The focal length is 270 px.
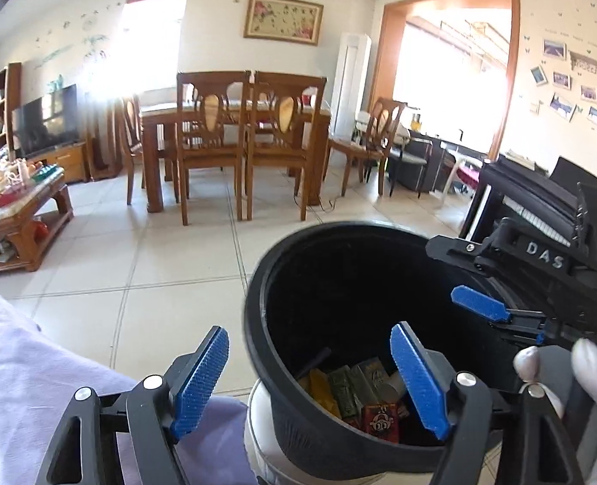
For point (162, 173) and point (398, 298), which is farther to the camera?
point (162, 173)

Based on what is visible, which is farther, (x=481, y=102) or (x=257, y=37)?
(x=481, y=102)

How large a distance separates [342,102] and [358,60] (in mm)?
608

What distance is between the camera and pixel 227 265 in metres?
1.358

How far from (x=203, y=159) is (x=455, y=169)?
7.582 ft

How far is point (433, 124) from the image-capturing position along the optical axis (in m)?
3.160

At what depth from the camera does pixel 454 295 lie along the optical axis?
0.210 metres

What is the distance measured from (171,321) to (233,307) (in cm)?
28.2

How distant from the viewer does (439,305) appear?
0.314 metres

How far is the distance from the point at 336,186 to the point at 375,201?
1.392ft

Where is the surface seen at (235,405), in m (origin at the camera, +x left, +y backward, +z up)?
(0.073, -0.251, -0.180)

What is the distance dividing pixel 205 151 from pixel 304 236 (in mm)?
1569

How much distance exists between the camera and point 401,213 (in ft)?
7.387

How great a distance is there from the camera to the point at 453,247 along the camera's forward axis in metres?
0.158

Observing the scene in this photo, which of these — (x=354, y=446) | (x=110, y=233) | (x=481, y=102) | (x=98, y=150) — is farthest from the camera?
(x=481, y=102)

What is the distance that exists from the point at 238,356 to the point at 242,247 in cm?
73.2

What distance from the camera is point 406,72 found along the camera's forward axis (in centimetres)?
310.2

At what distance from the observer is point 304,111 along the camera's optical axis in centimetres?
155.4

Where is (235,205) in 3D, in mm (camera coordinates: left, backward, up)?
(477, -1975, 287)

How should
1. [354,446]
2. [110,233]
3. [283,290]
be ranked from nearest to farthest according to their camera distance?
1. [354,446]
2. [283,290]
3. [110,233]

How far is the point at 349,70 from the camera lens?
2751 millimetres

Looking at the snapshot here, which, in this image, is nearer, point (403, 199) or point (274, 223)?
point (274, 223)

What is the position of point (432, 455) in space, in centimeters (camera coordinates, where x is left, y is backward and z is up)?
(-7.1, -9.4, -11.3)
